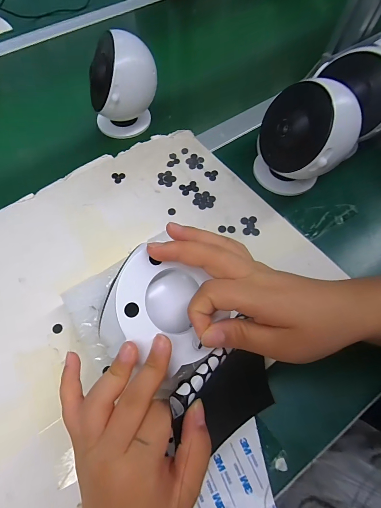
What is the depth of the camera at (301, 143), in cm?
35.4
